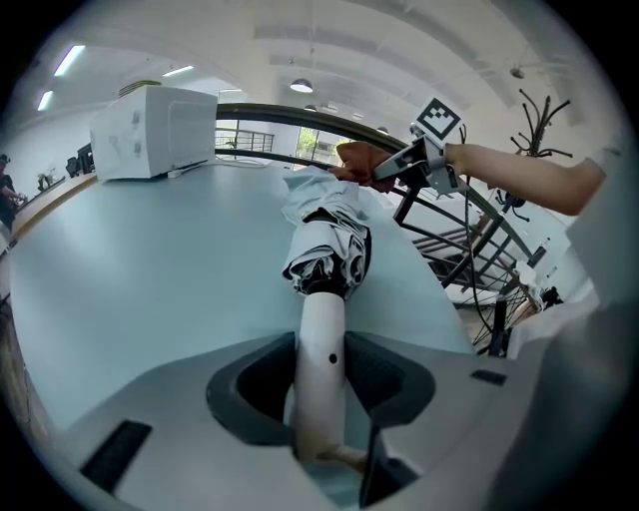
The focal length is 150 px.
Tell me whether pixel [423, 204] is closer to the camera than pixel [375, 365].
no

what is distance between pixel [417, 332] and pixel [352, 347]
Use meters. A rough figure will do.
~0.11 m

What is the distance between the camera and pixel [342, 305] in meters? A rough figure will do.
Roughly 0.11 m.

Estimate the camera's range to pixel [352, 347]. Use meters. A rough figure will do.
0.08 m.

What is the depth value of pixel [281, 309] in meters? A rough figure will do.
It's about 0.13 m away.

Guess how far pixel [367, 343] is from the lens. Use meters. A rough figure will do.
Roughly 0.08 m.

dist pixel [375, 365] to pixel [342, 305] in meters? A rough figure will do.
Approximately 0.05 m.

